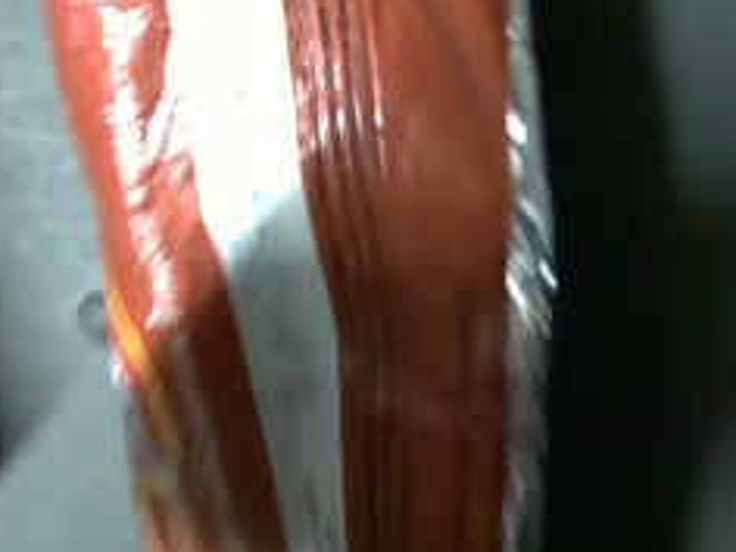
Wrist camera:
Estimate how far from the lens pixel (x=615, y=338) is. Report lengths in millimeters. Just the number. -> 107
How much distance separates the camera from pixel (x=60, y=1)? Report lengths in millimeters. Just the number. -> 89
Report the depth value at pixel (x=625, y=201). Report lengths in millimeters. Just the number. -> 103
